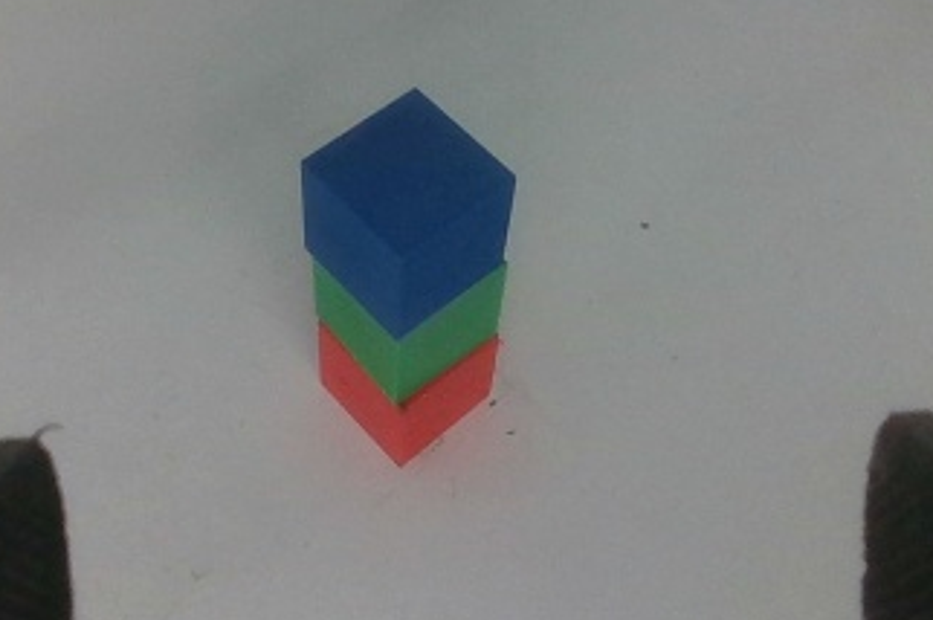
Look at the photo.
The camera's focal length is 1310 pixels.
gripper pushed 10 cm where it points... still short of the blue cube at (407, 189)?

yes

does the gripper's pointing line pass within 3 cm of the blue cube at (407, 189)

no

